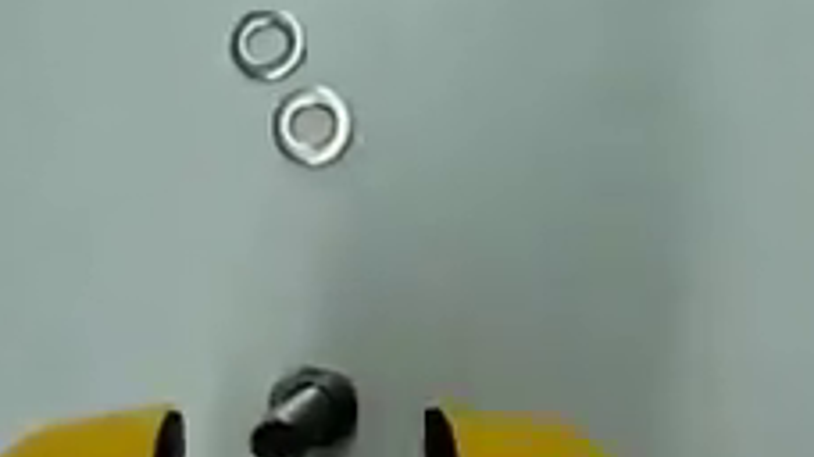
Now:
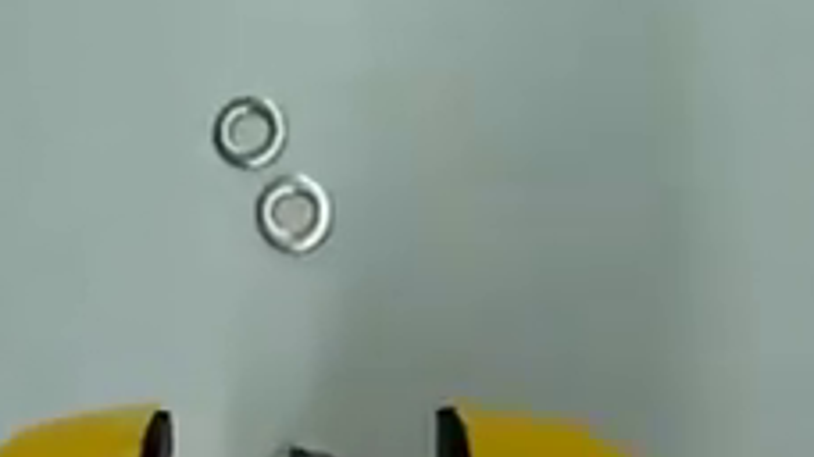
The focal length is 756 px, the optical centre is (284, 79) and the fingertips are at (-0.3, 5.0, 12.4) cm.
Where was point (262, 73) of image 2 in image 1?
out of view
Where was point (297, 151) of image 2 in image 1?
[316, 62]
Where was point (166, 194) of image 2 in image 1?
[177, 131]
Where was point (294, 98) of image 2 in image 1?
[311, 14]
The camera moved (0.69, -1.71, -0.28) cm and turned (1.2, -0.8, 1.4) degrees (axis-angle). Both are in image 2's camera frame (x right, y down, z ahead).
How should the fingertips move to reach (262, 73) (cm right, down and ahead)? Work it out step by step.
Match in image 1: out of view, so can't triangulate
Depth by eye ≈ 20.9 cm
Right of the camera = (x - centre x) · depth / focal length = (262 - 284) · 20.9 / 756 = -0.6 cm
Down from the camera = (y - centre y) · depth / focal length = (73 - 79) · 20.9 / 756 = -0.2 cm
Offset = (right, down, depth) - fingertips = (-0.6, -0.2, 20.9) - (-0.3, 5.0, 12.4) = (-0.3, -5.2, 8.5) cm
Between the fingers? no
